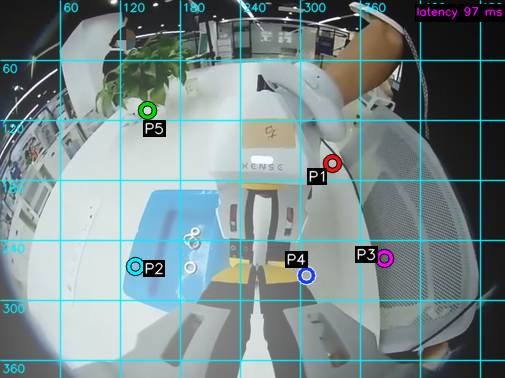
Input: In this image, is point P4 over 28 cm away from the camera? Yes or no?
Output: No.
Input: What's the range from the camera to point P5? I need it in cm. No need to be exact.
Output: 49
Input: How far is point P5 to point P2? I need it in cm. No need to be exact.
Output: 59
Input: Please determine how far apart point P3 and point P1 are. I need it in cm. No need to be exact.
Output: 23
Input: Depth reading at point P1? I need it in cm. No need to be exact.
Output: 33
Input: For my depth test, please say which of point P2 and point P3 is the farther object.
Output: point P3
